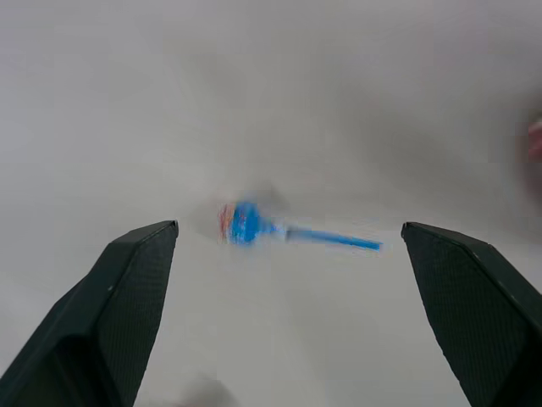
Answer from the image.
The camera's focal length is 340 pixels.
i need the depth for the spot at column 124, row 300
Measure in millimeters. Around 65 mm.
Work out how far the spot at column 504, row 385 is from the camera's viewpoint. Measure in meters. Depth: 0.060 m.
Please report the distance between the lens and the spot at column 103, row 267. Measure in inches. Its depth is about 2.6 in.
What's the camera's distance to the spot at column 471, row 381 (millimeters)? Around 68 mm.
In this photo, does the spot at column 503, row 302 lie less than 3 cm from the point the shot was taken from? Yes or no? No.
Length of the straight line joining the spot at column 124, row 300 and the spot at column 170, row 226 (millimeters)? Best guess: 32 mm.
